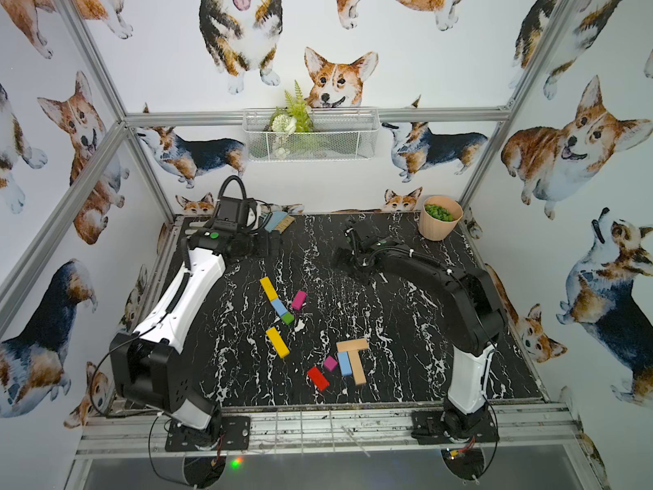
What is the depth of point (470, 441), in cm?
73.5
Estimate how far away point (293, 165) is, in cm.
112.3
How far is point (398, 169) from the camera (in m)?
1.125
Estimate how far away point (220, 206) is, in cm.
63.5
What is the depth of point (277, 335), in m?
0.912
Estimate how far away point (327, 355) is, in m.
0.877
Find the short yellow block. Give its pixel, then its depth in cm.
(266, 284), 102.6 cm
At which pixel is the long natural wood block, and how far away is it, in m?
(350, 345), 0.904 m
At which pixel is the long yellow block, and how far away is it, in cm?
(280, 346), 89.2 cm
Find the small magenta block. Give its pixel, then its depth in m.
(330, 363), 0.861 m
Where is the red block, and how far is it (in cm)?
(319, 379), 83.4 cm
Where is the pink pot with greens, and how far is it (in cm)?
(439, 215), 107.4 cm
